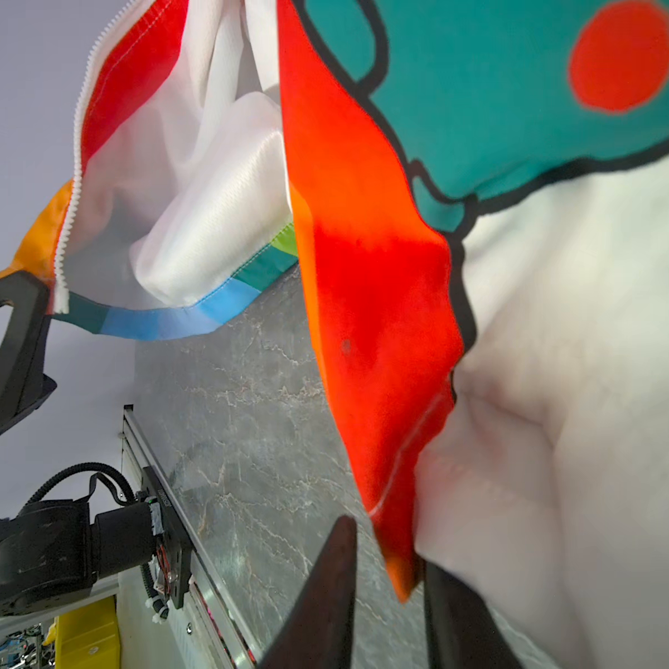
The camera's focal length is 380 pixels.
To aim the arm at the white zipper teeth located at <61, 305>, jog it 7.2 in to the left and 0.0 in up.
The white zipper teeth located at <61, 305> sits 8.4 in from the camera.
